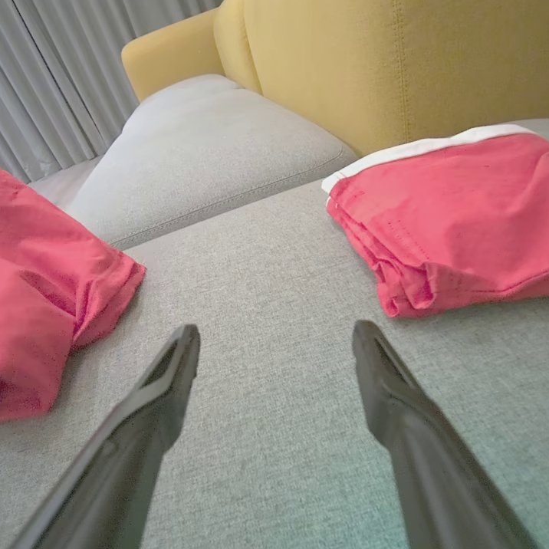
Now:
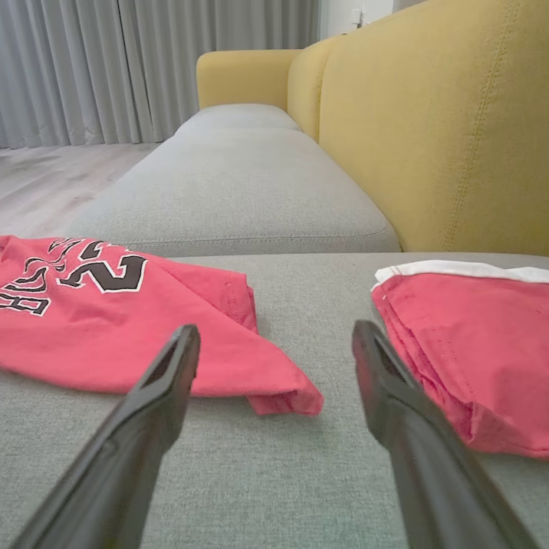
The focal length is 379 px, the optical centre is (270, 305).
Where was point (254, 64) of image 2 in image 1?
[177, 38]
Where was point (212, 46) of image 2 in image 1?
[131, 36]
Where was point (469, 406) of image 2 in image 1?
[423, 268]
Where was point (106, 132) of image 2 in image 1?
[59, 157]
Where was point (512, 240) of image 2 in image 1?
[469, 118]
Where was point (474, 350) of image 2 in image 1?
[424, 219]
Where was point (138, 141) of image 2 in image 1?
[93, 155]
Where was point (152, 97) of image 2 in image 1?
[91, 107]
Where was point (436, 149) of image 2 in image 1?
[366, 51]
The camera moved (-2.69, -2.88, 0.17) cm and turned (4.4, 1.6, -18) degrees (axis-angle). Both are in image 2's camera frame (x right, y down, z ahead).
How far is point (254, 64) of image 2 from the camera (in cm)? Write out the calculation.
In image 1: (177, 38)
Lens distortion: small
With the camera's turn undone = (177, 38) rotated by (-4.4, -1.6, 18) degrees = (250, 62)
Disparity in x = 250 − 254 = -4 px, too small to triangulate
Depth by eye ≈ 240.5 cm
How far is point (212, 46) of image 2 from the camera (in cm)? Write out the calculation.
In image 1: (131, 36)
Lens distortion: small
With the camera's turn undone = (131, 36) rotated by (-4.4, -1.6, 18) degrees = (209, 46)
Disparity in x = 209 − 212 = -3 px, too small to triangulate
Depth by eye ≈ 308.4 cm
